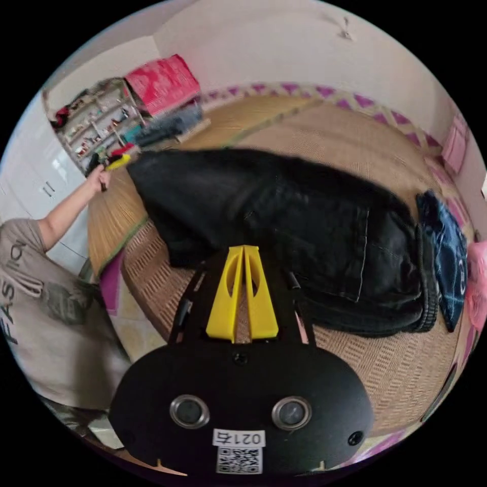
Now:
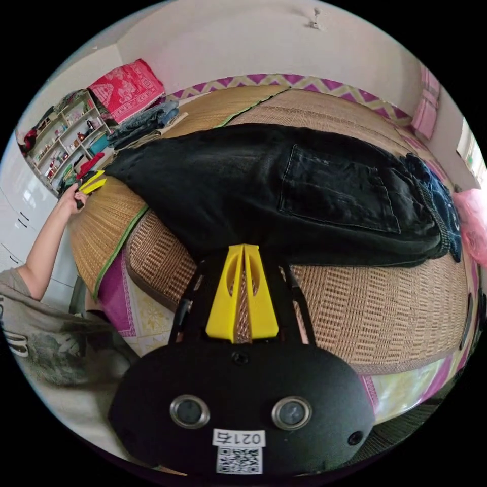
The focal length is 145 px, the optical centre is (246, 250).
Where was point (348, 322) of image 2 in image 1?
hidden
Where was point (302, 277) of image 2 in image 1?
hidden
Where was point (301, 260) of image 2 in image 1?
hidden
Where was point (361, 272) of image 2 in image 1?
hidden
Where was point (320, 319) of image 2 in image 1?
hidden
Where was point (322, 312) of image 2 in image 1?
hidden
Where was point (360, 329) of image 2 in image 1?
hidden
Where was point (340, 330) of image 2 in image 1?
hidden
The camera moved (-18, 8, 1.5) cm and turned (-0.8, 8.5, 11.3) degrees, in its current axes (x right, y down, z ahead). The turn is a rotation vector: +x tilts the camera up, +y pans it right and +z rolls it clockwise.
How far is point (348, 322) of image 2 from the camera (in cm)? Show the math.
In image 1: hidden, so can't triangulate
Depth by eye ~ 18.7 cm
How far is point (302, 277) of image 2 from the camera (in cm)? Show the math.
In image 1: hidden, so can't triangulate
Depth by eye ~ 22.4 cm
